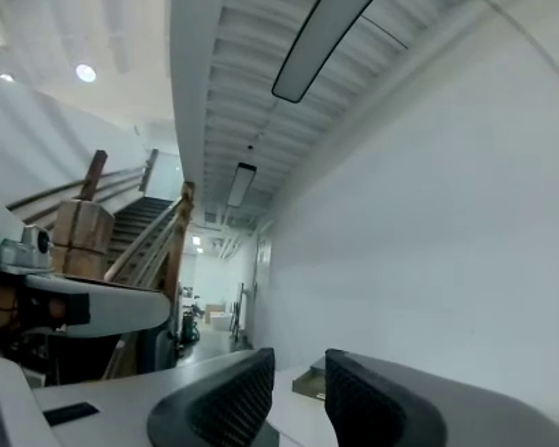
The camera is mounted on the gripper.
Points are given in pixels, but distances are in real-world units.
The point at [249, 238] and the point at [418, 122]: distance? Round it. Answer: 391 cm
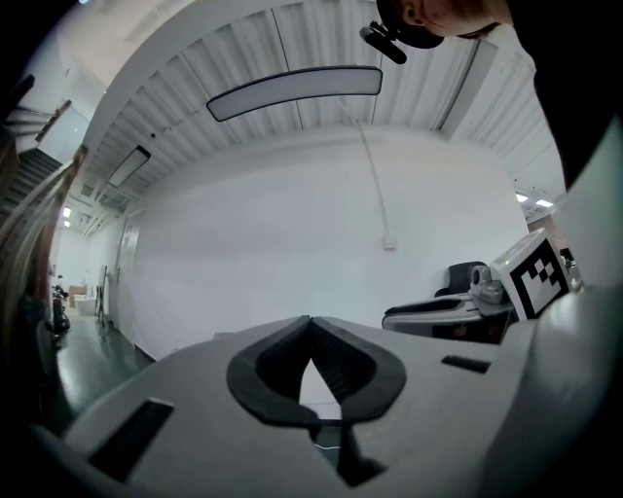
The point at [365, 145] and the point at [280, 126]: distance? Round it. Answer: 87 cm
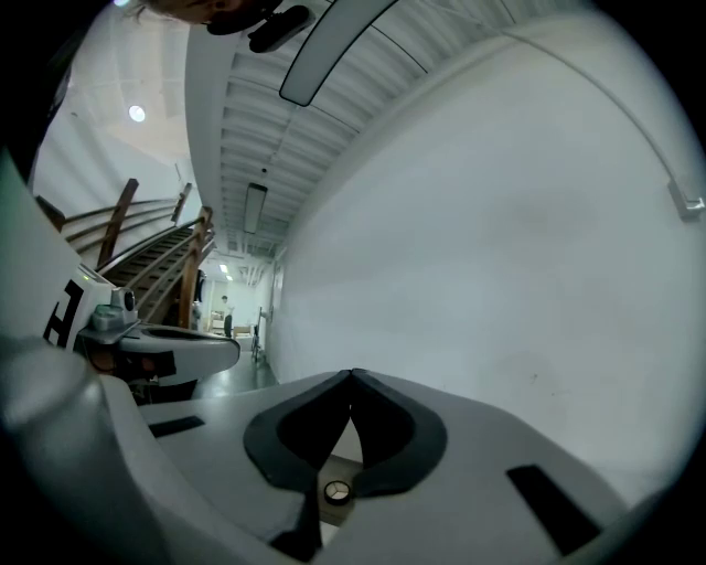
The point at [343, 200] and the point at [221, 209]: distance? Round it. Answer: 211 cm
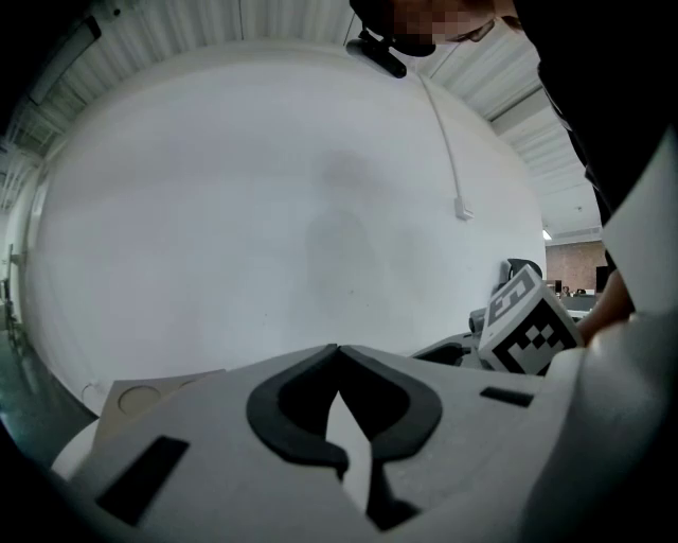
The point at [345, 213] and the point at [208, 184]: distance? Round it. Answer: 44 cm
